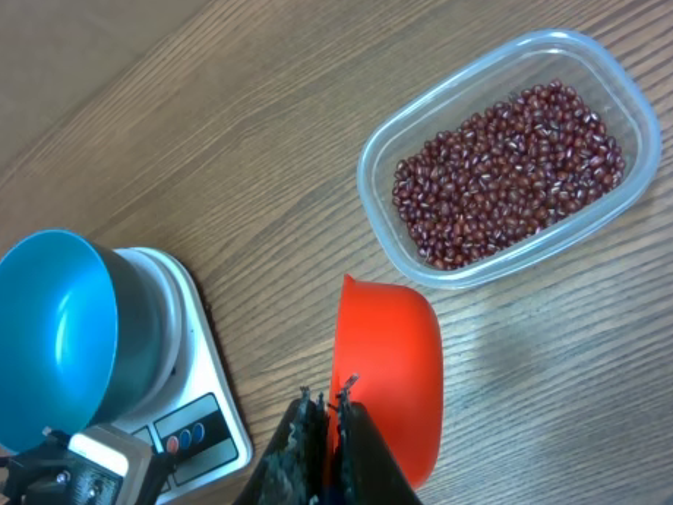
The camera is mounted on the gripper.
Camera-to-pixel (403, 19) range?

15.4 in

Camera distance of pixel (512, 109)?

11.9 in

Tell me which of pixel (502, 78) and pixel (28, 363) sits nearer to the lens.

pixel (502, 78)

Give me the depth of pixel (637, 47).

12.3 in

Depth reading at pixel (326, 166)?

15.6 in

For this image, is pixel (487, 373) less than 9.1 in away from the camera? Answer yes or no.

no

